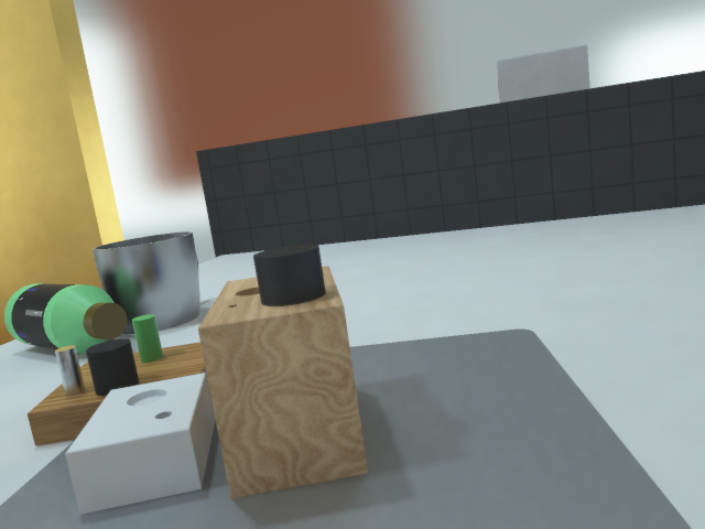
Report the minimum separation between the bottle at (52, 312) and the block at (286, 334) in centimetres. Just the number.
19.1
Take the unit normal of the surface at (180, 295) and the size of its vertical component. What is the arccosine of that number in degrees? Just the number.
83
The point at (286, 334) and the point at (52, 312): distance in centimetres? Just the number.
31.9
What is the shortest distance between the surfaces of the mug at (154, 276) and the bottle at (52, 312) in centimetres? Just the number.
0.8
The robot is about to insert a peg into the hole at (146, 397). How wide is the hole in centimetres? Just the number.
1.9
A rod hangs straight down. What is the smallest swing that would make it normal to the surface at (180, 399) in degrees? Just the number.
0
